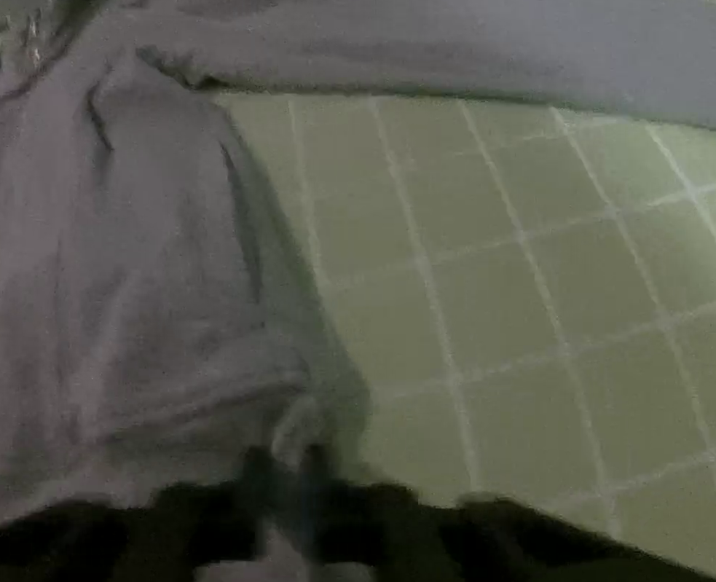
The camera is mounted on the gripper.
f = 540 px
depth to the green sheet at <606, 294>: 17.8 centimetres
camera range to the surface at <322, 41>: 28.7 centimetres
the surface at <25, 87>–the green sheet at <606, 294> distance: 43.3 centimetres
the surface at <467, 467>–the surface at <658, 311> distance: 8.6 centimetres
the surface at <379, 411> range from camera: 17.5 centimetres
line length the surface at <293, 318> to the surface at <508, 266>: 8.0 centimetres
